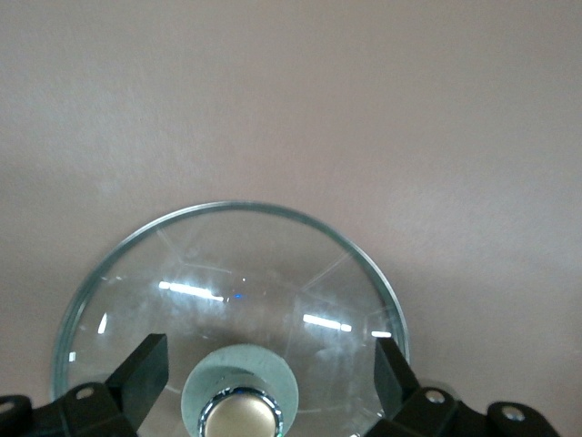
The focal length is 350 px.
Operator: How far apart are the spot at 406,17 and the spot at 395,82 in real space, point to point?
Robot: Straight line: 48 mm.
Operator: Estimate the camera's range to the spot at 249,104.
Robot: 242 mm from the camera.
Operator: Ranking the spot at 89,138 and the spot at 489,198 by distance from the camera, which comes out farther?
Robot: Probably the spot at 489,198.
Operator: Please report the distance between the lens and the spot at 395,82.
Robot: 256 mm, roughly.
